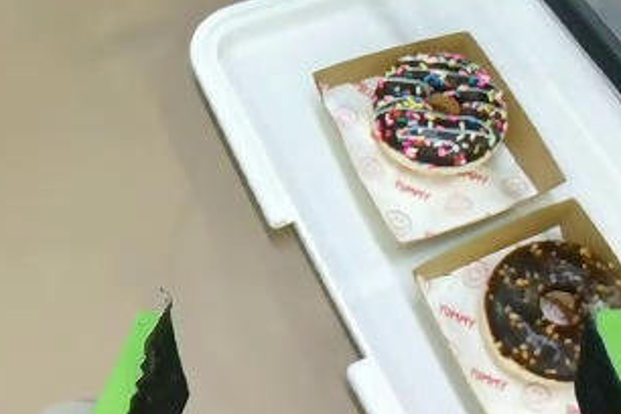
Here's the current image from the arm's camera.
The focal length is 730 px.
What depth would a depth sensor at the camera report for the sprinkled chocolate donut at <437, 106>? 495 mm
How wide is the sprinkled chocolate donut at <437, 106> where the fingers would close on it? 91 mm
